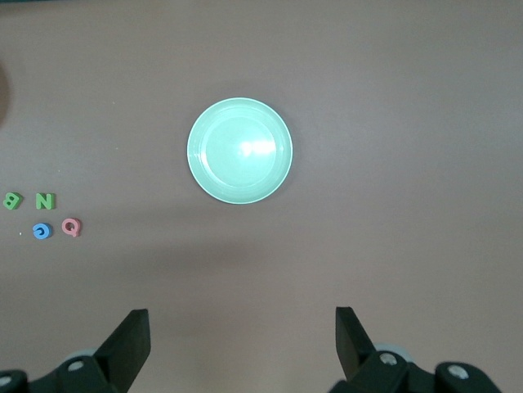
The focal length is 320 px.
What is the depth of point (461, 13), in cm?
59.6
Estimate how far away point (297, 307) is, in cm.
64.5
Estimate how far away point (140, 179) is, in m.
0.622
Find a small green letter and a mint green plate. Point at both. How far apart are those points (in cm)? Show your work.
Small green letter: pixel (46, 201), depth ≈ 61.9 cm
Mint green plate: pixel (240, 143), depth ≈ 61.0 cm
Offset in the image plane ≈ 40.1 cm
Depth offset = 61.9 - 61.0 = 0.9 cm
Straight-line distance = √(offset in the image plane² + depth offset²) = √(40.1² + 0.9²) = 40.1 cm
